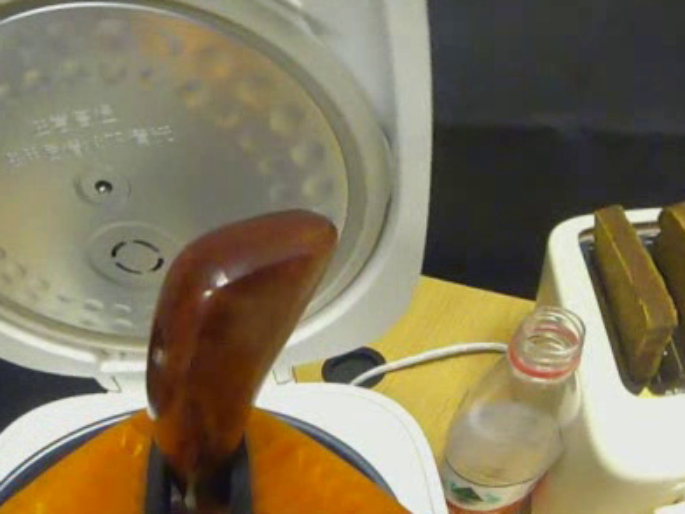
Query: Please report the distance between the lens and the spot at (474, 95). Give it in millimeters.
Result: 452
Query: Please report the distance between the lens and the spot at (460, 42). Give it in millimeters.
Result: 428
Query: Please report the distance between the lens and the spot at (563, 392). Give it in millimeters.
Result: 226
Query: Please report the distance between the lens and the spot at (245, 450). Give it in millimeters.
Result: 117
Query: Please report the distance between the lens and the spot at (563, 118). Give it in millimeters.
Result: 438
